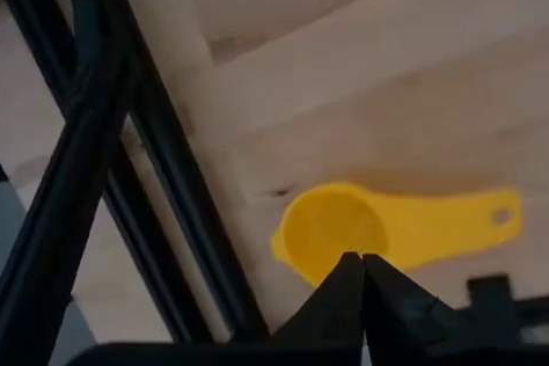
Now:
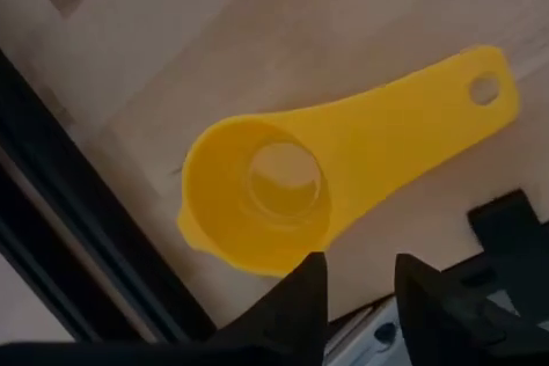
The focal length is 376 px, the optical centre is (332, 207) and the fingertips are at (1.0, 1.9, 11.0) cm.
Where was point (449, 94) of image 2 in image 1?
[479, 215]
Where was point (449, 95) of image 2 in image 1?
[479, 215]
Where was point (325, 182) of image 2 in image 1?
[385, 242]
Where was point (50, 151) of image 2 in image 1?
[174, 152]
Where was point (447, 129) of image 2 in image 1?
[472, 234]
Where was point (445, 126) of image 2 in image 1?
[471, 232]
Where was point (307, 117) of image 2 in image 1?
[388, 203]
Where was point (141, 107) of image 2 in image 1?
[255, 141]
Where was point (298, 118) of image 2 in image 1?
[381, 201]
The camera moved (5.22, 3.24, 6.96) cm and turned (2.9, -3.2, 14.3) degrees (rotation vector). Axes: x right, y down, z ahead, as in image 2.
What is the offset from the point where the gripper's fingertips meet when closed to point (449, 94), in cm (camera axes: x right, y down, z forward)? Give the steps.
Match in image 1: (479, 215)
Lens distortion: small
Without the rotation = (479, 215) rotated by (-2.9, 3.2, -14.3) degrees = (503, 194)
Disparity in y = 194 - 94 = 100 px
Pixels from centre = 194 - 207 = -13 px
Depth = (focal length * move down - pixels from centre * move ahead) / disparity = (376 * 3.24 - (-13) * 6.96) / 100 = (1218.24 - (-90.48)) / 100 = 1308.72 / 100 = 13.1 cm
Right of the camera = (x - centre x) * depth / focal length = (449 - 332) * 13.1 / 376 = 4.1 cm
Down from the camera = (y - centre y) * depth / focal length = (94 - 207) * 13.1 / 376 = -3.9 cm
Offset = (right, down, depth) - fingertips = (4.1, -3.9, 13.1) - (1.0, 1.9, 11.0) = (3.1, -5.8, 2.1) cm
Would closing now pinch that exact spot? no
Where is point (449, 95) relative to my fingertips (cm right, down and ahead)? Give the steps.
Match in image 1: (479, 215)
Lens distortion: small
Without the rotation = (479, 215) rotated by (-2.9, 3.2, -14.3) degrees = (503, 194)
Disparity in y = 194 - 95 = 99 px
Pixels from centre = 194 - 207 = -13 px
Depth = (focal length * move down - pixels from centre * move ahead) / disparity = (376 * 3.24 - (-13) * 6.96) / 99 = (1218.24 - (-90.48)) / 99 = 1308.72 / 99 = 13.2 cm
Right of the camera = (x - centre x) * depth / focal length = (449 - 332) * 13.2 / 376 = 4.1 cm
Down from the camera = (y - centre y) * depth / focal length = (95 - 207) * 13.2 / 376 = -3.9 cm
Offset = (right, down, depth) - fingertips = (4.1, -3.9, 13.2) - (1.0, 1.9, 11.0) = (3.1, -5.8, 2.2) cm
Would closing now pinch that exact spot? no
